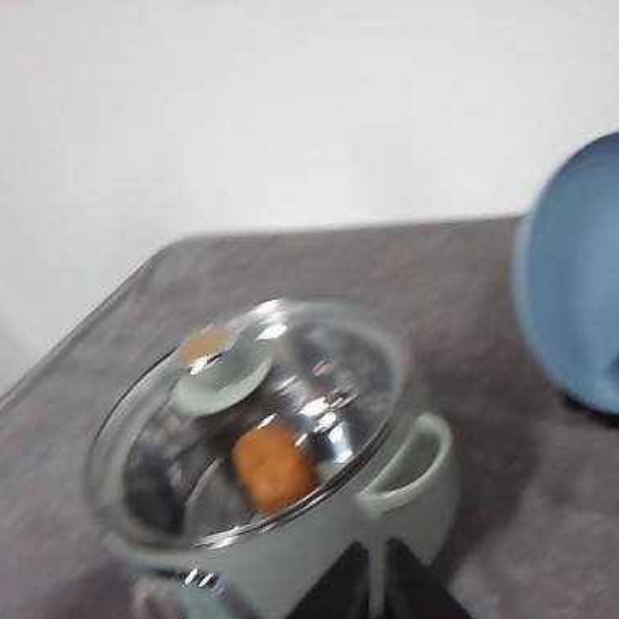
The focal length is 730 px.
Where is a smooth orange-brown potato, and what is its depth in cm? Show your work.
Position in the image: (274, 468)
Edge pixels: (242, 481), (301, 451)
Size in pixels = sqrt((301 - 242)^2 + (481 - 451)^2) = 66 px
Real size: about 4.7 cm
Depth = focal length * real size / size in pixels = 730 * 4.7 / 66 = 52.0 cm
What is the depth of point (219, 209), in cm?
107.7
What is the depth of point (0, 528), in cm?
73.3
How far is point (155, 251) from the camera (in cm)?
121.2
